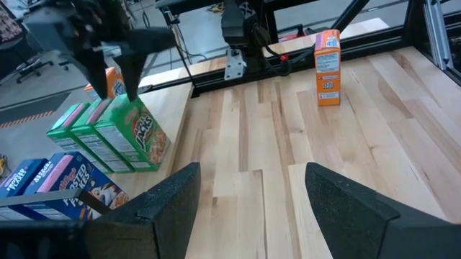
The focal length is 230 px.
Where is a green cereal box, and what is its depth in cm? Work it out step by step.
Location: (128, 128)
Edge pixels: (109, 106), (162, 160)
Span in the image = √((162 - 109)² + (160 - 106)²) = 76 px
True span ≈ 13.0 cm
Depth = focal length × true span / span in the image = 230 × 13.0 / 76 = 39.3 cm
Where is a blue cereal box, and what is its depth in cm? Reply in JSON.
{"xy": [19, 178], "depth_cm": 29.5}
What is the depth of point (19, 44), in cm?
405.4
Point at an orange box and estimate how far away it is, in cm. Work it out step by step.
Location: (327, 54)
Edge pixels: (327, 30), (327, 104)
Span in the image = 104 - 30 = 74 px
True span ≈ 13.8 cm
Depth = focal length × true span / span in the image = 230 × 13.8 / 74 = 42.9 cm
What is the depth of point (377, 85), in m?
0.471
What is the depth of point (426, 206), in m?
0.294
